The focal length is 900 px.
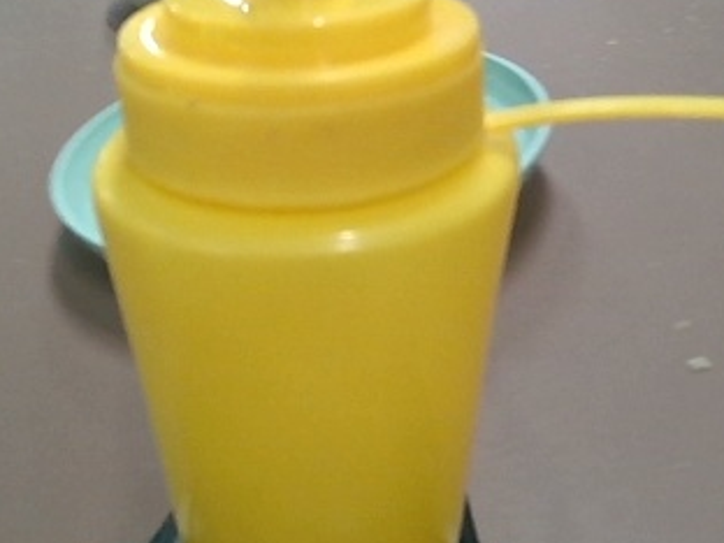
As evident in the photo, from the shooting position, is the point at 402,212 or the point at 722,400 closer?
the point at 402,212

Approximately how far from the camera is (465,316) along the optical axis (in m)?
0.09

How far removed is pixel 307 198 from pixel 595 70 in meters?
0.39

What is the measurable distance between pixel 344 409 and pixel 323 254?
0.060ft

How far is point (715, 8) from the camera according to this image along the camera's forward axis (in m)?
0.49

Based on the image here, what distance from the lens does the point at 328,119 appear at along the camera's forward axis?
0.08 m

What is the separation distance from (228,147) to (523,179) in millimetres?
276

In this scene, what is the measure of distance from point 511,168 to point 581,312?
8.09 inches

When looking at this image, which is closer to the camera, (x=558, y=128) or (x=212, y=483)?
(x=212, y=483)

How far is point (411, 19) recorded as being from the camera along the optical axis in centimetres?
7.7

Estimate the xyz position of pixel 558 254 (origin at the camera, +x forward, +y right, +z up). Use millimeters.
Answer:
(313, 69, 6)

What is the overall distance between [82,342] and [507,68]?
0.683 feet

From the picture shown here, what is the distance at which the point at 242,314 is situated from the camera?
83 millimetres

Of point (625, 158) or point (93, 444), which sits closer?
point (93, 444)

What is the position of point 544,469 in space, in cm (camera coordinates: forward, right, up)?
(23.5, 4.7, -5.1)

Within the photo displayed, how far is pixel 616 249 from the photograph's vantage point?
311 millimetres

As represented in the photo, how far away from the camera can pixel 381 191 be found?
8.0 centimetres

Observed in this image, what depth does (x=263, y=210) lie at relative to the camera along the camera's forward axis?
80 millimetres

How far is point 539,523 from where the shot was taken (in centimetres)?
22.2

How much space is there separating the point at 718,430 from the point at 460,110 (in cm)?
18.7

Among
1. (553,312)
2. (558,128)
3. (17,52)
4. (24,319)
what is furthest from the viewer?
(17,52)

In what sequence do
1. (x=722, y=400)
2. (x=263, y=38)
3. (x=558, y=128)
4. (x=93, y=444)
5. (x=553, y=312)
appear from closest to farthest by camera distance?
(x=263, y=38)
(x=722, y=400)
(x=93, y=444)
(x=553, y=312)
(x=558, y=128)

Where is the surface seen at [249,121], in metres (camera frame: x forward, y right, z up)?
(0.076, -0.010, 0.013)
